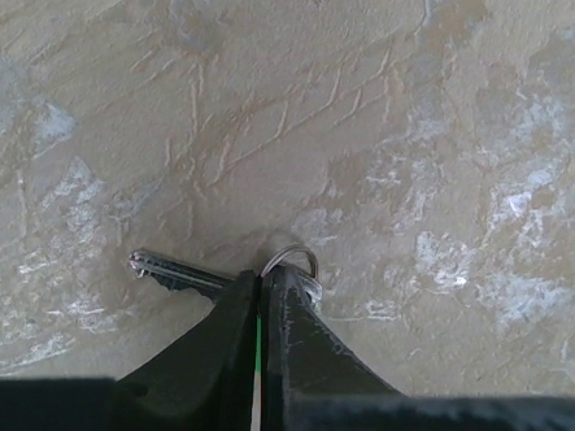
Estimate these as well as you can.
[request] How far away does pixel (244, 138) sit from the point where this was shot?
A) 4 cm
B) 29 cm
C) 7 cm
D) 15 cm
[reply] D
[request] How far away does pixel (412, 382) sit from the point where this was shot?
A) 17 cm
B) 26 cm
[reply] A
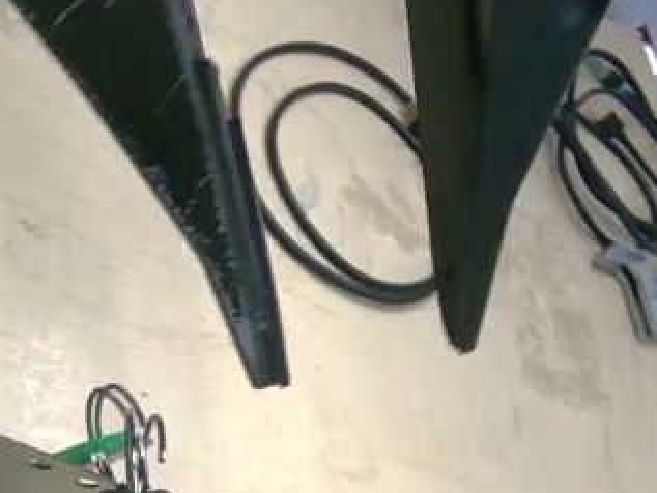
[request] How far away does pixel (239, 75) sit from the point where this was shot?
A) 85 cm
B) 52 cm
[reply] B
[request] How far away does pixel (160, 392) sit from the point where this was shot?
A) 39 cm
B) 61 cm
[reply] A
